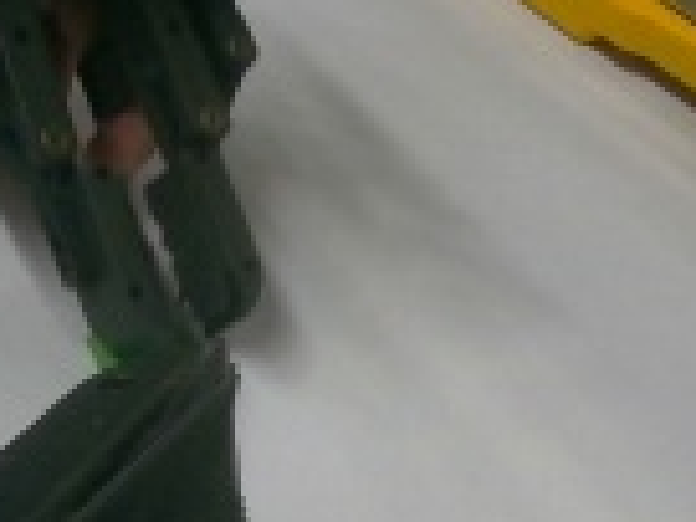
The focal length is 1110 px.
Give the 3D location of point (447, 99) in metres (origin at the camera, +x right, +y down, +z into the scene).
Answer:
(0.034, -0.053, 0.376)

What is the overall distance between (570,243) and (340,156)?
0.078 m

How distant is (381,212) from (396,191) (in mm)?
11

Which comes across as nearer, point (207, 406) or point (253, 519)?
point (207, 406)

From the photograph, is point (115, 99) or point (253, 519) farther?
point (115, 99)

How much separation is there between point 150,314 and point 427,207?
0.108 m

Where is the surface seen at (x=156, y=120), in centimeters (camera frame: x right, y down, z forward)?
(-4.3, -3.2, 27.6)

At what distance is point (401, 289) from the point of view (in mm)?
296

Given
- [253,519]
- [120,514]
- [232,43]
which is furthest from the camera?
[232,43]

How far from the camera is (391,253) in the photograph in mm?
309

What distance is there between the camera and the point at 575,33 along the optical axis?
41.2cm

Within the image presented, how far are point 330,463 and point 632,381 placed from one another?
77mm

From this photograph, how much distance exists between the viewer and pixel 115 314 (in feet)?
0.813

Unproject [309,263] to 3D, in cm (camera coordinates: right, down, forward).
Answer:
(-0.9, 0.1, 30.5)

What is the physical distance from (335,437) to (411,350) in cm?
3.4

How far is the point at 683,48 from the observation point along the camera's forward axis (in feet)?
1.195

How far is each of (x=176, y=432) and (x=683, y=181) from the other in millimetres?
274

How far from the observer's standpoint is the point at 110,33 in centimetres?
28.3

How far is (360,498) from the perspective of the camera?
23.9 centimetres

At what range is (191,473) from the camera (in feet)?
0.309

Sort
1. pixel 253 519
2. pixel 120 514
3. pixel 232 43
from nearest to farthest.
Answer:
pixel 120 514
pixel 253 519
pixel 232 43

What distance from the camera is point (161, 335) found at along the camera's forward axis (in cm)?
24.5

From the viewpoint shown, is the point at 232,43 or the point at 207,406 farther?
the point at 232,43
